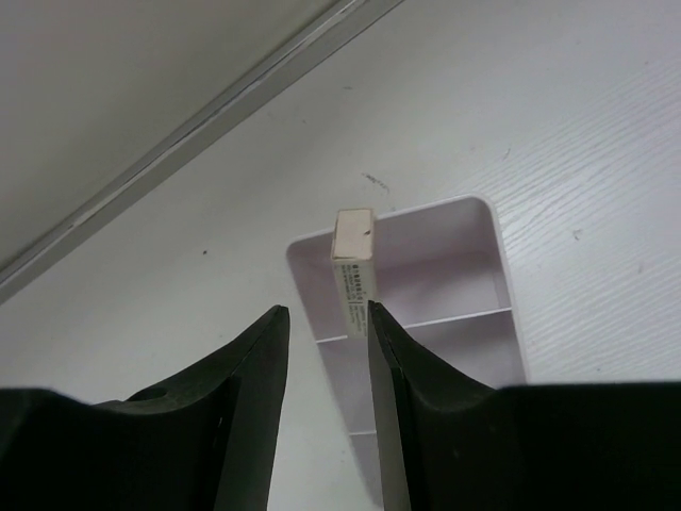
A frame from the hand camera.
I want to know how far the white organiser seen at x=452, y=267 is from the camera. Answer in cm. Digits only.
29.4
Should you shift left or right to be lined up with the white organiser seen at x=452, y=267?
right
